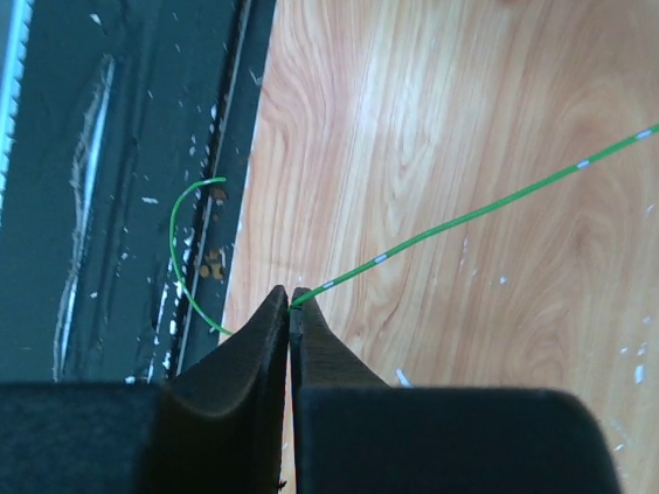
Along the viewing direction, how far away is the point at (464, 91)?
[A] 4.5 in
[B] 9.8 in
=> B
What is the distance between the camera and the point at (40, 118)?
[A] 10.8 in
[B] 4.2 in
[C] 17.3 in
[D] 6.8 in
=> A
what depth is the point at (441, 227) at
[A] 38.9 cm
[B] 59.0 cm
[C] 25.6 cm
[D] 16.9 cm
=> C
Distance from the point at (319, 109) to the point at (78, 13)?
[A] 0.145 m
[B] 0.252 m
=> A
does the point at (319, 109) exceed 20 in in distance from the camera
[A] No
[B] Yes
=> A
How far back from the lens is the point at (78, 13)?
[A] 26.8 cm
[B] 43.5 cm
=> A
